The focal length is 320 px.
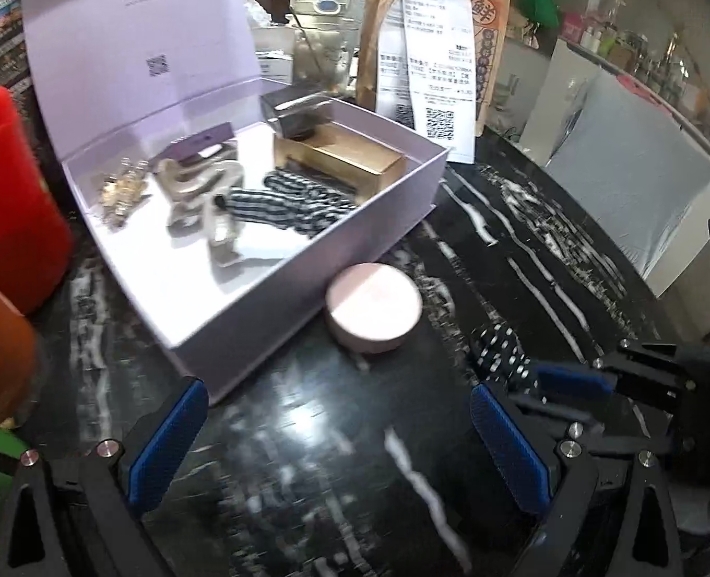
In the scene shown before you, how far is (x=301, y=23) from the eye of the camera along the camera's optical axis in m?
0.344

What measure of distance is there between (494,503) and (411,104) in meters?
0.335

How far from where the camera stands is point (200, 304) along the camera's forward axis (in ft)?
0.560

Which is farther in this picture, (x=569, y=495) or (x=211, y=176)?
(x=211, y=176)

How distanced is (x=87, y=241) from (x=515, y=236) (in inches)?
14.28

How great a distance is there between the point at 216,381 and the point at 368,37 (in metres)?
0.369

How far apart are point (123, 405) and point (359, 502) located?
0.429 ft

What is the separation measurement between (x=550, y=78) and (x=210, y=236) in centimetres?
183.1

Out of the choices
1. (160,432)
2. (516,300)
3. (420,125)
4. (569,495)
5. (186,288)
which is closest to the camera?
(569,495)

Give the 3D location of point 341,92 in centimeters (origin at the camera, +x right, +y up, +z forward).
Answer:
(-1.5, 26.7, 37.9)

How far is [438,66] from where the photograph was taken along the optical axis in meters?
0.263

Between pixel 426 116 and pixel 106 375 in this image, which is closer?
pixel 106 375

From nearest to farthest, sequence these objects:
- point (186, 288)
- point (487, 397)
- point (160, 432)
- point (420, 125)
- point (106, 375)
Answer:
point (160, 432)
point (487, 397)
point (106, 375)
point (186, 288)
point (420, 125)

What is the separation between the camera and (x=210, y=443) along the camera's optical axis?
0.426ft

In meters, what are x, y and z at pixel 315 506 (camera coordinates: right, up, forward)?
(-0.016, -0.099, 0.121)

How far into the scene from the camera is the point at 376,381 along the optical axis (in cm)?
16.3

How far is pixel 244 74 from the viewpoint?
26.1cm

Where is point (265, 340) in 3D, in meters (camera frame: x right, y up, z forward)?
(-0.043, -0.026, 0.150)

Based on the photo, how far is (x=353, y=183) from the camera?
0.726 ft

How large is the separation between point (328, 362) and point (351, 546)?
0.096 metres

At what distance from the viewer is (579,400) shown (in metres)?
0.139

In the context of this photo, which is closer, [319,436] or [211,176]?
[319,436]

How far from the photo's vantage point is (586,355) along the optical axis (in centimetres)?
19.1
